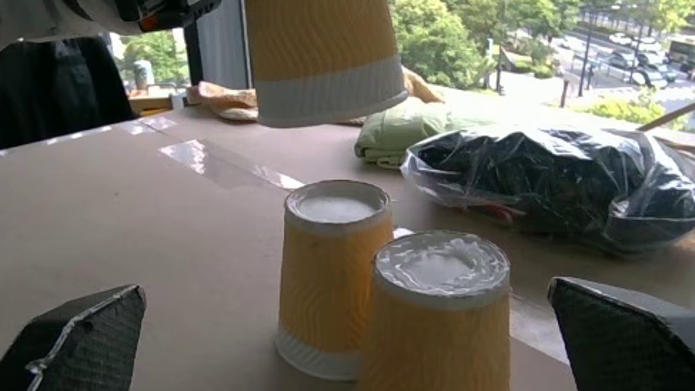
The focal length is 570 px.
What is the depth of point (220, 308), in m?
0.346
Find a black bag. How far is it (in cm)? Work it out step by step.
Position in the image: (558, 189)
Endpoints: (557, 235), (567, 126)
Apparent span = sqrt((567 - 557)**2 + (235 - 126)**2) = 109 px
True span ~ 7.6 cm
Depth = focal length * true span / apparent span = 570 * 7.6 / 109 = 39.7 cm
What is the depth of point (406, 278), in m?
0.219
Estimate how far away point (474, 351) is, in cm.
21.5
